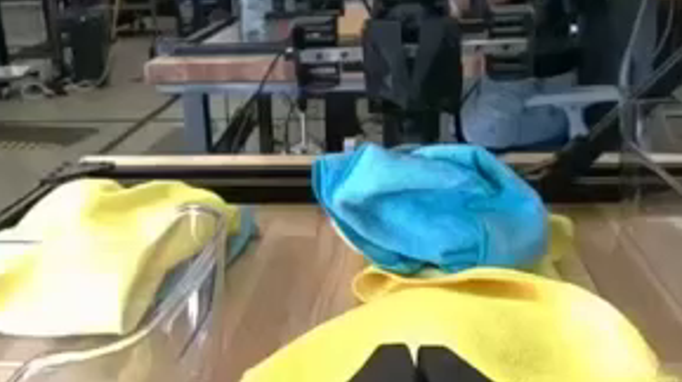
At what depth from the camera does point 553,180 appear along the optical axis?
0.750 meters

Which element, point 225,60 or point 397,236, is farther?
point 225,60

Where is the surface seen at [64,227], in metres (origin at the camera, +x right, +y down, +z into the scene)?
(-0.198, 0.027, 0.551)

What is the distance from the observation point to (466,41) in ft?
2.016

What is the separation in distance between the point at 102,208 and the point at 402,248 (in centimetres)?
22.2

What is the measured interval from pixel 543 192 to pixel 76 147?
403.7 cm

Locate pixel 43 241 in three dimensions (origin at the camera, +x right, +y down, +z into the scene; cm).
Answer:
(-21.1, 3.6, 54.3)

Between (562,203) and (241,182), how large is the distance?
1.059ft

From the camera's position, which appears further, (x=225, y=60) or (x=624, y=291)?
(x=225, y=60)

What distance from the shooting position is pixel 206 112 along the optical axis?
194.1cm

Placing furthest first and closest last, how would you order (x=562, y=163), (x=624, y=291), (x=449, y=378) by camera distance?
(x=562, y=163) → (x=624, y=291) → (x=449, y=378)

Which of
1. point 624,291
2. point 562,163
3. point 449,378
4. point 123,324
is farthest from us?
point 562,163

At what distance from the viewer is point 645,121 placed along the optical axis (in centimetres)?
71.4

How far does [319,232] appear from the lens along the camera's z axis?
2.260ft

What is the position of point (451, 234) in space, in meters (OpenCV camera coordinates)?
(0.081, 0.033, 0.561)

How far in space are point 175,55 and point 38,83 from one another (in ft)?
11.137

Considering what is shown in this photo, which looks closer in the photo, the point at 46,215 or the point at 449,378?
the point at 449,378

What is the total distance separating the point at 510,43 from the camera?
67.3cm

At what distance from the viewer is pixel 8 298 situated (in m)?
0.525

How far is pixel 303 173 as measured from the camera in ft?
2.689

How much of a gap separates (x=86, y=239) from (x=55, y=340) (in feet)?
0.234

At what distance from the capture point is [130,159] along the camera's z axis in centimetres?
88.5

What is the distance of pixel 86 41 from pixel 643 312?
4.841 meters
